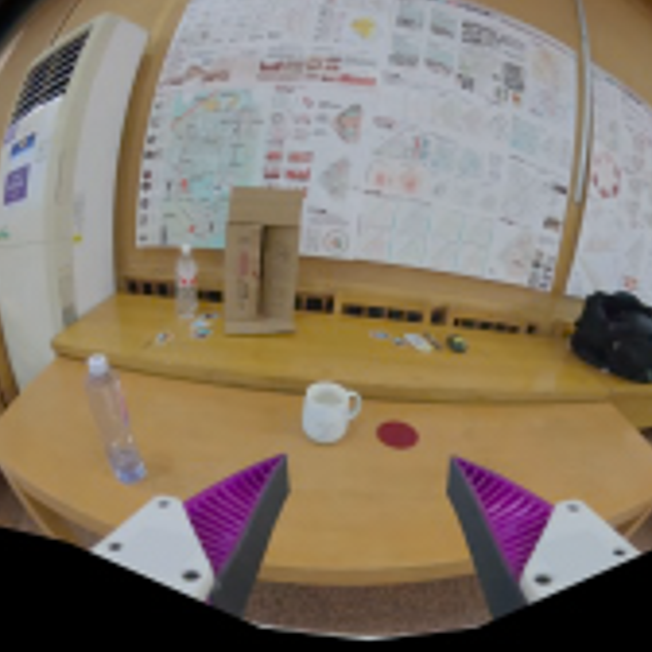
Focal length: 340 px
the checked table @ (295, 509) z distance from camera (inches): no checked table visible
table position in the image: (362, 463)
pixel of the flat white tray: no flat white tray visible
